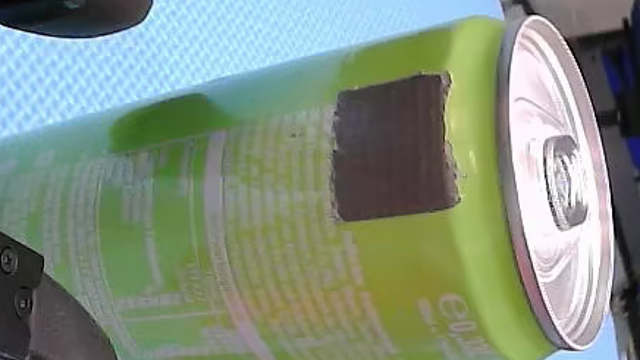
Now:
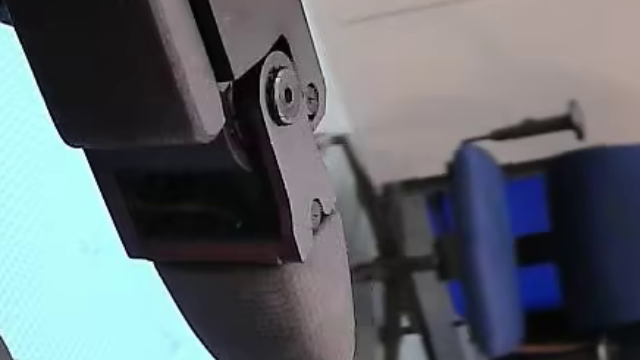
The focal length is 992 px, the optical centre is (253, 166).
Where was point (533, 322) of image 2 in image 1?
out of view
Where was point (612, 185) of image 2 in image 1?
out of view
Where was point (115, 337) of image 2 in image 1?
hidden
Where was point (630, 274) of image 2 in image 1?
out of view
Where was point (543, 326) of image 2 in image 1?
out of view
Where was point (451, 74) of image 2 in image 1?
out of view
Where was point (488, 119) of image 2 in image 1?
out of view
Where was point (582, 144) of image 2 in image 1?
out of view
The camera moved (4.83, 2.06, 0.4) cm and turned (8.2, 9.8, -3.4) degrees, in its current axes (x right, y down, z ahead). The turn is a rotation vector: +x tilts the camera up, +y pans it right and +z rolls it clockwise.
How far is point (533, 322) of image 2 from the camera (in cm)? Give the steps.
Same point in image 1: out of view, so can't triangulate
Depth ≈ 309.2 cm
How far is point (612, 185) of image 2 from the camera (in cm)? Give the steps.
Same point in image 1: out of view, so can't triangulate
Depth ≈ 226.5 cm
